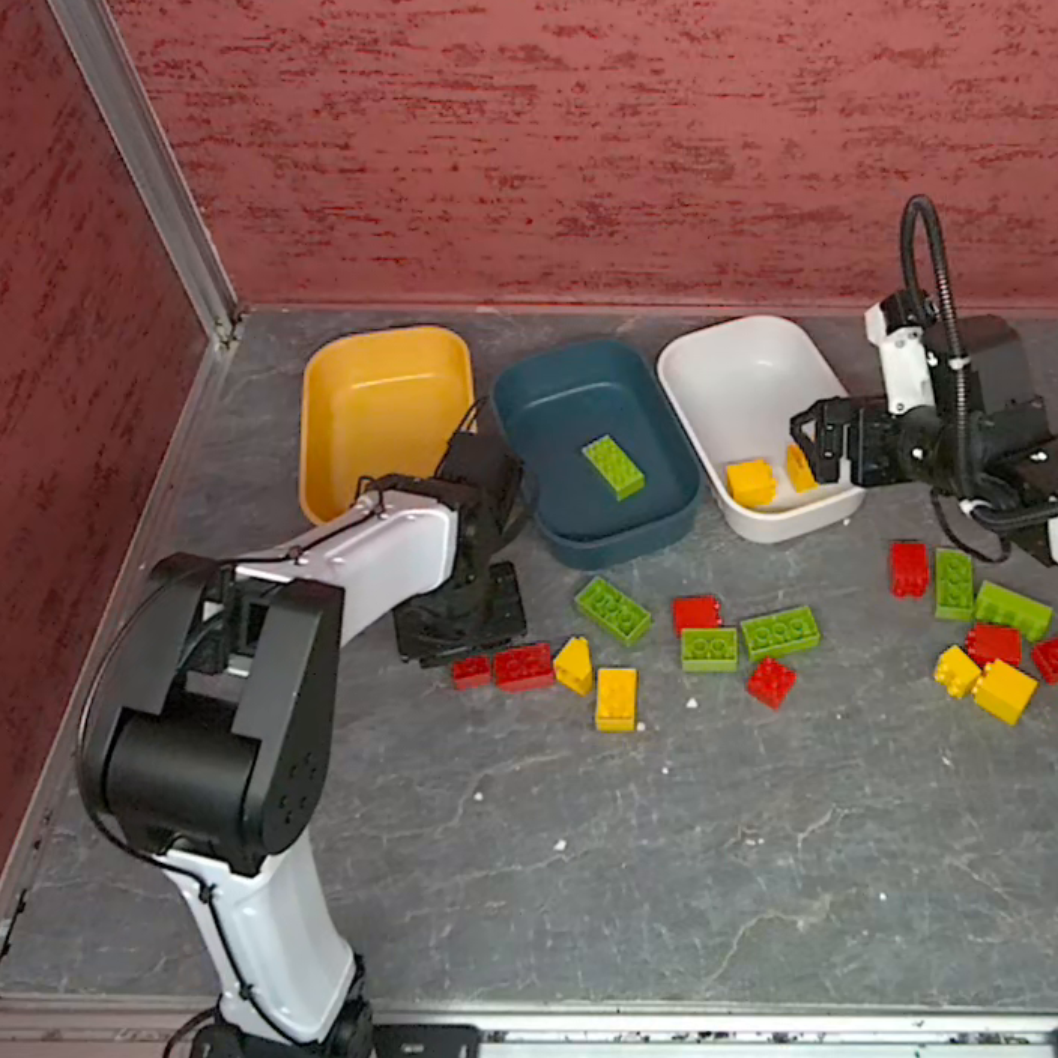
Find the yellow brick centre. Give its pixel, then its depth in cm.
(750, 483), 105.3 cm
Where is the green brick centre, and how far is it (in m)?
(794, 630), 0.965 m
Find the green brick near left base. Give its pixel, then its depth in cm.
(624, 480), 107.4 cm
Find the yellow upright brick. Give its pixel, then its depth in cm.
(616, 690), 93.9 cm
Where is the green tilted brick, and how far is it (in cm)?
(600, 598), 98.8 cm
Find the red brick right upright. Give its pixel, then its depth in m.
(909, 562), 0.996 m
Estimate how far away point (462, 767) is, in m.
0.900
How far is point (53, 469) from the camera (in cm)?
96.4
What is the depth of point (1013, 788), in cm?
89.7
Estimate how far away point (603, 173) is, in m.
1.122
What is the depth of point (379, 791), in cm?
88.9
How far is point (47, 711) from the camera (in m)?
0.955
